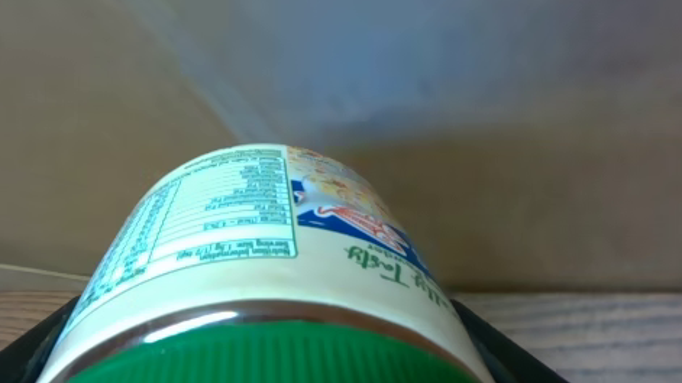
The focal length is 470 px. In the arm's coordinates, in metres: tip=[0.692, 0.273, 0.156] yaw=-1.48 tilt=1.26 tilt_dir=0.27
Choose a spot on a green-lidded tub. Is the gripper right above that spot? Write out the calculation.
Green-lidded tub: at (248, 269)
Spot straight below the gripper: (272, 321)
Error right in the picture ≈ 0.013 m, after correcting for the viewing angle (in raw pixels, the point is left of the landing spot)
Error up in the picture ≈ -0.008 m, after correcting for the viewing angle (in raw pixels, the point is above the landing spot)
Picture right, in the arm's axes = (cos(yaw), sin(yaw)) = (cos(-1.48), sin(-1.48)) = (0.091, -0.996)
Picture up, in the arm's axes = (-sin(yaw), cos(yaw)) = (0.996, 0.091)
Move = error right × picture right + error up × picture up = 0.013 × (0.091, -0.996) + (-0.008) × (0.996, 0.091) = (-0.007, -0.014) m
Goal = tip + move = (0.692, 0.273) + (-0.007, -0.014) = (0.685, 0.259) m
Distance to move = √((-0.007)² + (-0.014)²) = 0.016 m
Lined up (within 0.02 m)? 0.016 < 0.02, so yes
